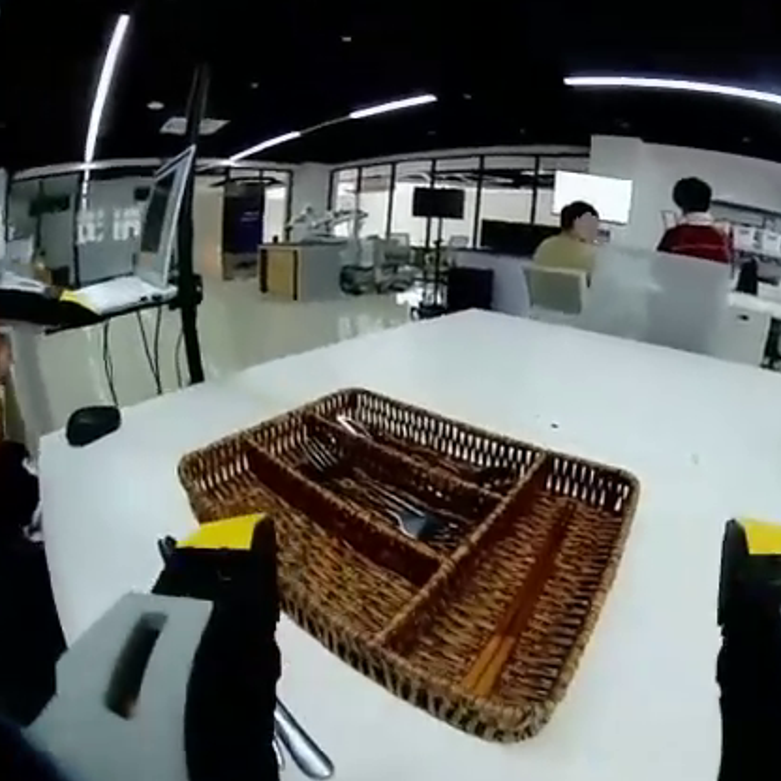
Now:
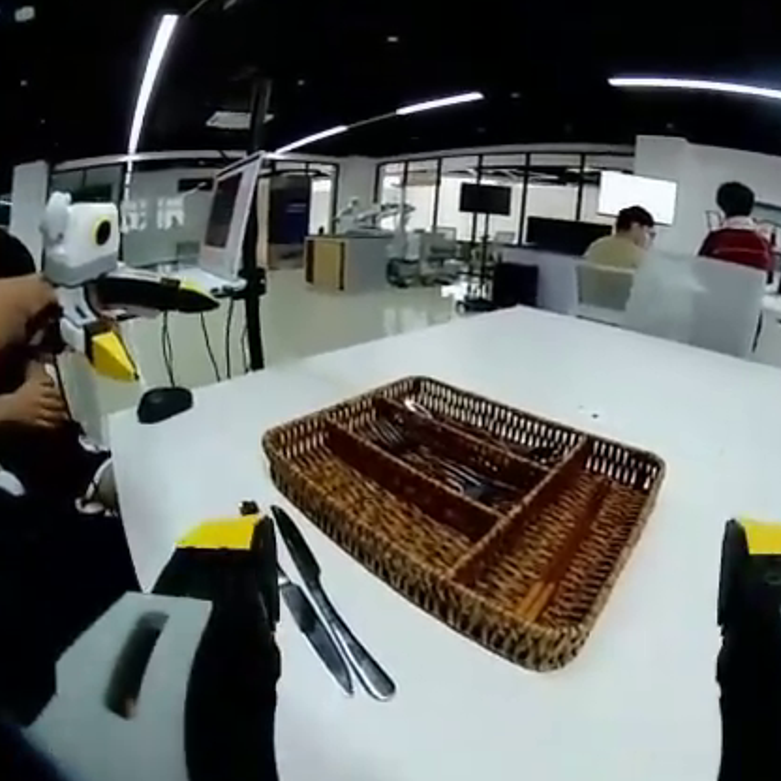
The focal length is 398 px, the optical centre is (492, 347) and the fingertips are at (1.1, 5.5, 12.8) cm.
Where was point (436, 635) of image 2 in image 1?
[375, 700]
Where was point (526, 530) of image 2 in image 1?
[478, 570]
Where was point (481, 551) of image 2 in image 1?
[421, 603]
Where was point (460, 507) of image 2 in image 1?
[396, 549]
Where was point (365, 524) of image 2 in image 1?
[286, 570]
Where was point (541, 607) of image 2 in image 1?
[498, 669]
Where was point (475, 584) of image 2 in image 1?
[418, 643]
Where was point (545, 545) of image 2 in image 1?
[501, 587]
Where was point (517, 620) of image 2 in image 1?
[466, 697]
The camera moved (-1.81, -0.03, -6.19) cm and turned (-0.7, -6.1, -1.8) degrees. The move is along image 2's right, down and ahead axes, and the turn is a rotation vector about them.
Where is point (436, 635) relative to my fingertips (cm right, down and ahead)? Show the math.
In image 1: (375, 700)
Lens distortion: too large to triangulate
Depth ~ 22.4 cm
Right of the camera ~ -4.0 cm
Down from the camera ~ 20.4 cm
Offset = (right, down, depth) - fingertips = (-4.0, 20.4, 22.4) - (1.1, 5.5, 12.8) = (-5.1, 14.9, 9.6) cm
Is that point where the fingertips would close? no
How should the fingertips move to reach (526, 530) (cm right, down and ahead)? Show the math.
In image 1: (478, 570)
Lens distortion: too large to triangulate
Depth ~ 33.0 cm
Right of the camera ~ 3.1 cm
Down from the camera ~ 16.5 cm
Offset = (right, down, depth) - fingertips = (3.1, 16.5, 33.0) - (1.1, 5.5, 12.8) = (2.0, 11.0, 20.2) cm
Is that point where the fingertips would close? no
